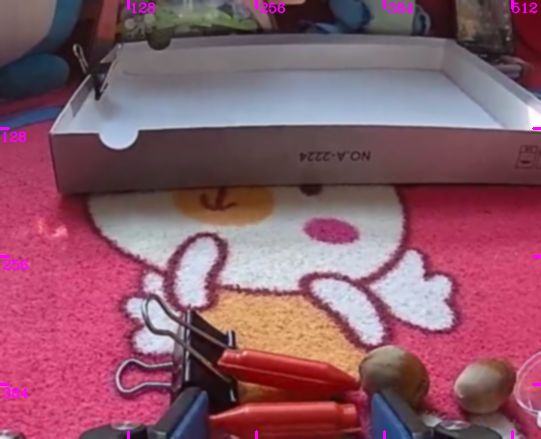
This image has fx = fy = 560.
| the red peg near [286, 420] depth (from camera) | 15.3 cm |
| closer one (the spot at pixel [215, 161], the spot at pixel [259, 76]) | the spot at pixel [215, 161] |
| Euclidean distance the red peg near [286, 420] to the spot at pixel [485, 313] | 10.3 cm |
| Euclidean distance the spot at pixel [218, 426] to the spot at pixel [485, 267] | 14.7 cm |
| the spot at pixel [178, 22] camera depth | 47.5 cm |
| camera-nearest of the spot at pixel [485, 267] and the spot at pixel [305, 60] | the spot at pixel [485, 267] |
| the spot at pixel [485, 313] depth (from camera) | 21.1 cm |
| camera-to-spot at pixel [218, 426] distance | 15.3 cm |
